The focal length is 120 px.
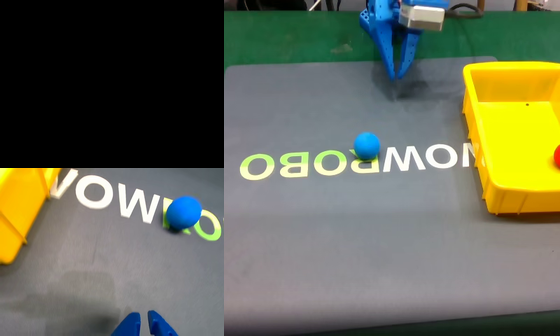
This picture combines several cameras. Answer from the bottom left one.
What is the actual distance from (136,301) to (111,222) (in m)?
0.100

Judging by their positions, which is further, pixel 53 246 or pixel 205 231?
pixel 205 231

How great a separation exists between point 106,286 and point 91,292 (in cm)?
1.6

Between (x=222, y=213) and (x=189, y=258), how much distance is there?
138 millimetres

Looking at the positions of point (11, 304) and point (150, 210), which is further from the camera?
point (150, 210)

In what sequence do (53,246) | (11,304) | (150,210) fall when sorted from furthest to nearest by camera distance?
(150,210), (53,246), (11,304)

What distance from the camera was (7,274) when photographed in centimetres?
11.3

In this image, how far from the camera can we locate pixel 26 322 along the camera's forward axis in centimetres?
10.3

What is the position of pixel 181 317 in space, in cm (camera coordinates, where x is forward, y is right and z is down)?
(13.0, 7.6, 6.8)

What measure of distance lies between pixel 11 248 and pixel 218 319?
23.2cm

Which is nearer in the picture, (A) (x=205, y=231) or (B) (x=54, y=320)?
(B) (x=54, y=320)

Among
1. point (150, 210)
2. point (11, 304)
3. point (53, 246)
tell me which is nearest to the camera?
point (11, 304)

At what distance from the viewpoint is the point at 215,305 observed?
14.4 cm

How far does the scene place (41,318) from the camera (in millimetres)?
106

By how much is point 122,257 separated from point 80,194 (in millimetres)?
102

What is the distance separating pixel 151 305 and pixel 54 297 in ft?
0.323

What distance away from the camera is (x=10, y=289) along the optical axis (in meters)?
0.109

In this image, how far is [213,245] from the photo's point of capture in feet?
0.592

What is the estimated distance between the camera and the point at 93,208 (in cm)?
16.1

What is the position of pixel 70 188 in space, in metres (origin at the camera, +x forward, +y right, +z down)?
(0.165, -0.055, -0.088)

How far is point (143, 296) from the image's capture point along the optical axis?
131mm

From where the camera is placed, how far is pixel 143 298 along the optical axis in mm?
130

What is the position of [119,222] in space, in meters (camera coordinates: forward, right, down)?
(0.161, 0.011, -0.042)
